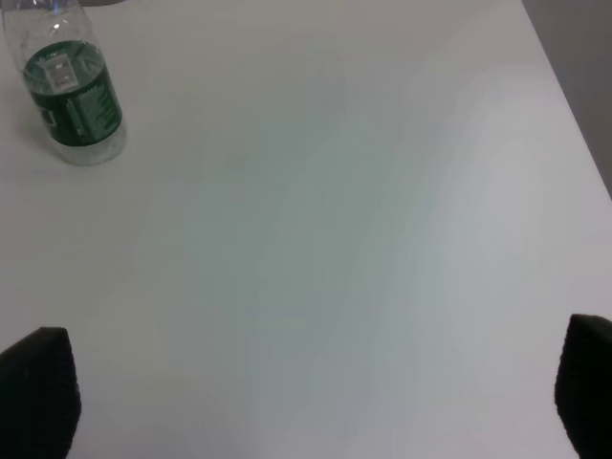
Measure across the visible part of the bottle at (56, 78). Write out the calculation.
Actual span ≈ 5.2 cm
Edge pixels: (27, 90), (104, 61)
Span in pixels = √((104 − 27)² + (90 − 61)²) = 82 px
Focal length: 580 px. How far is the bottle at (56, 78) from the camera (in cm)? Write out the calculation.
Depth = focal length × actual span ÷ span in pixels = 580 × 5.2 ÷ 82 = 36.8 cm
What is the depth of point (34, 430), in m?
0.102
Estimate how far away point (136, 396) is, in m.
0.339
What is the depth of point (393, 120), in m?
0.508
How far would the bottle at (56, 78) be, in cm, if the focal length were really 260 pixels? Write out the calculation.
Depth = focal length × actual span ÷ span in pixels = 260 × 5.2 ÷ 82 = 16.5 cm
